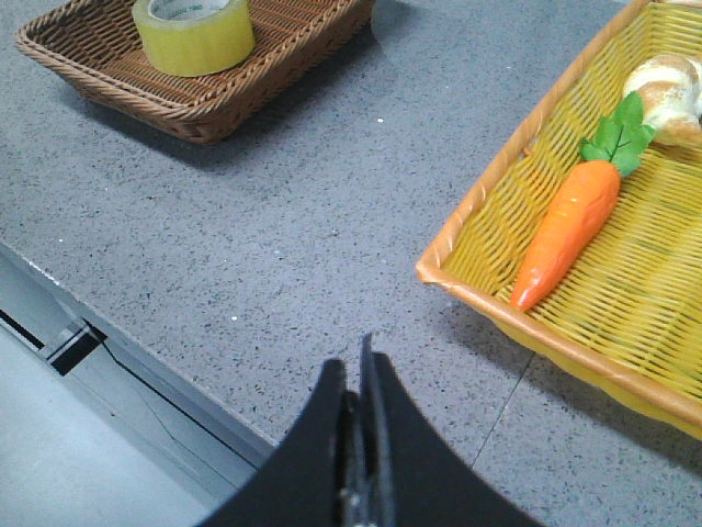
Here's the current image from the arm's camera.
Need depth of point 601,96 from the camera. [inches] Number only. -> 17.5
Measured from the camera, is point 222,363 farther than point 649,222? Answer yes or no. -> no
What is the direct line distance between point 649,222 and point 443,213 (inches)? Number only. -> 5.8
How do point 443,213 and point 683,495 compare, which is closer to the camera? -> point 683,495
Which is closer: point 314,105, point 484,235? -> point 484,235
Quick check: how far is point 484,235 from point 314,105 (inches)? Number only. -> 9.8
